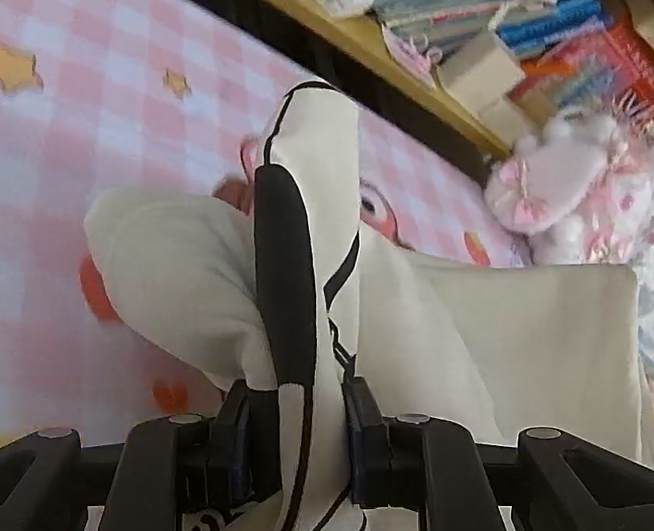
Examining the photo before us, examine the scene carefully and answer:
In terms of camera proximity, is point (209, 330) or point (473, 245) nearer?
point (209, 330)

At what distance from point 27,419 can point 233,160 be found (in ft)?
0.654

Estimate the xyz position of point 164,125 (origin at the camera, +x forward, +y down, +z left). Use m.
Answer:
(0.308, -0.075, 0.088)

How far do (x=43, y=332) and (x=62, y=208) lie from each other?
5.9 centimetres

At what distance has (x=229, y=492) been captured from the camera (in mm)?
93

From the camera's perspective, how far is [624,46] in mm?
594

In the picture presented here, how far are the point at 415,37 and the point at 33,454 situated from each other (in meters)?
0.546

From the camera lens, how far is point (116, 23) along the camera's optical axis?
32.5 centimetres

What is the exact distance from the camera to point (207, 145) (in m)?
0.327

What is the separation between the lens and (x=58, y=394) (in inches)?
7.64

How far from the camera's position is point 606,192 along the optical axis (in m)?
0.553

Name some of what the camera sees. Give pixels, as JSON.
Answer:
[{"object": "cream garment", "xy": [511, 336]}]

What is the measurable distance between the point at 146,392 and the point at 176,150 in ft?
0.459

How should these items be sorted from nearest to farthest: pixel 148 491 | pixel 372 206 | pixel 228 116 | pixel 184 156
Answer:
pixel 148 491, pixel 184 156, pixel 228 116, pixel 372 206

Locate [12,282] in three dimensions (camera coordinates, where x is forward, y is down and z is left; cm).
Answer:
(20.2, 0.7, 11.7)

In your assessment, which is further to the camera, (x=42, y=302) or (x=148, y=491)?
(x=42, y=302)

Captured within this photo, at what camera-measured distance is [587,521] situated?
0.068m

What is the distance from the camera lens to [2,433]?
0.171 metres
